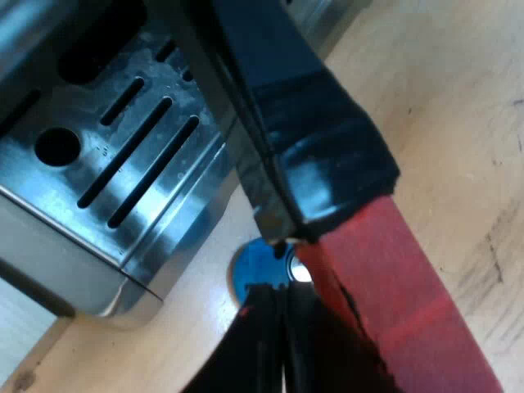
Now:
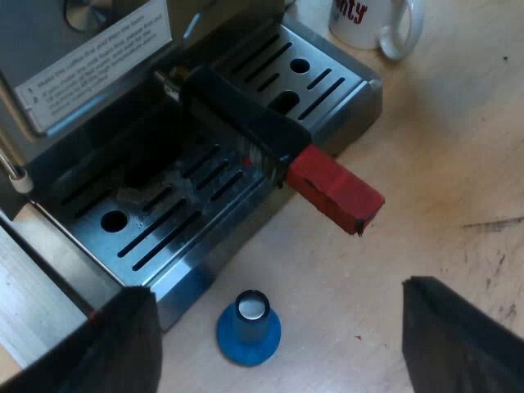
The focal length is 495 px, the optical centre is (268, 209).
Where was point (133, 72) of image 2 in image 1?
out of view
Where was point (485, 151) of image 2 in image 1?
out of view
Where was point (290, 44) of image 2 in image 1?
out of view
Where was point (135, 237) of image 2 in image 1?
[101, 172]
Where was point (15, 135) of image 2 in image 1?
out of view
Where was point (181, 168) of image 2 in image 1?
[152, 44]
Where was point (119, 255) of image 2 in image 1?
[80, 204]
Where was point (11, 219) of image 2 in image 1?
out of view
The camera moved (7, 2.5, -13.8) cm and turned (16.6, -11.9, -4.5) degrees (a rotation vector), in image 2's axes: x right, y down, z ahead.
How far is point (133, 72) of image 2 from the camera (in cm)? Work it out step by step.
In image 1: out of view, so can't triangulate
Depth ≈ 21.3 cm
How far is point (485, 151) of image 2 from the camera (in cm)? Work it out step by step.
In image 1: out of view, so can't triangulate
Depth ≈ 50.2 cm
